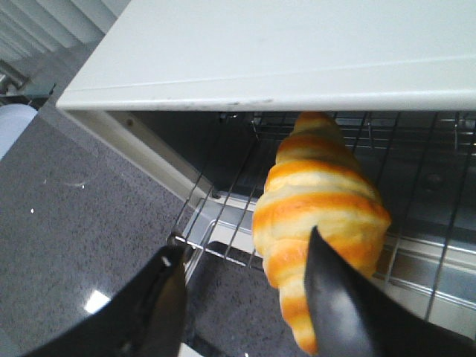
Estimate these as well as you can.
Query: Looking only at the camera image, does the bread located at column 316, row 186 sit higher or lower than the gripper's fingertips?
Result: higher
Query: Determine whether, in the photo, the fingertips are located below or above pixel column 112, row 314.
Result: above
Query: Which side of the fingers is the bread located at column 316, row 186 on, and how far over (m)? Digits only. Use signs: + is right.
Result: 0.040
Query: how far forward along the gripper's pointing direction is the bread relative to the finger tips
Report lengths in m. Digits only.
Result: 0.084
